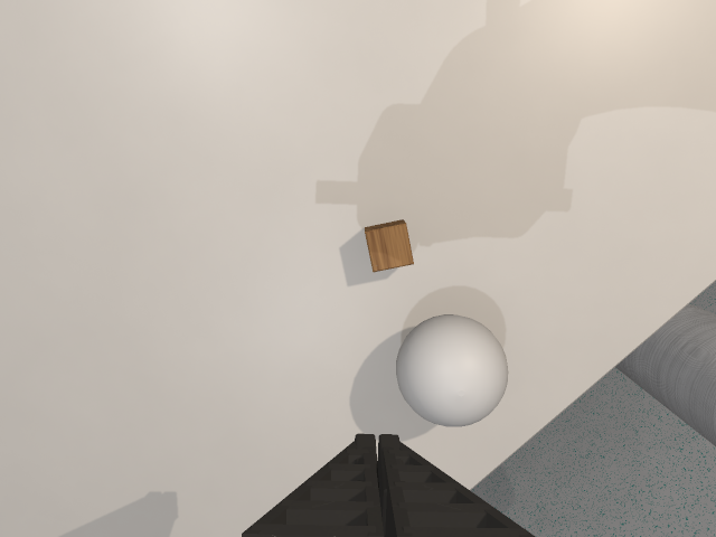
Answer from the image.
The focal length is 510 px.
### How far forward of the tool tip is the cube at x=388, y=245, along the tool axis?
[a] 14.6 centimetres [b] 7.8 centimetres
[a] 14.6 centimetres

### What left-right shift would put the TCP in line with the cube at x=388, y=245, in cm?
1.3 centimetres to the right

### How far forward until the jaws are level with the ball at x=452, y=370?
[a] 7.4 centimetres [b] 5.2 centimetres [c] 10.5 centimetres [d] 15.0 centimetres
[c] 10.5 centimetres

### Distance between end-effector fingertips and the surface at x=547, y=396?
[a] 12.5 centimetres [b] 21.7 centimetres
[b] 21.7 centimetres

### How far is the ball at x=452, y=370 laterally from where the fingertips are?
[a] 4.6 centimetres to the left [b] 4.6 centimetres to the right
[b] 4.6 centimetres to the right

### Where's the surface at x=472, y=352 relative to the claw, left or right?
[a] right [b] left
[a] right

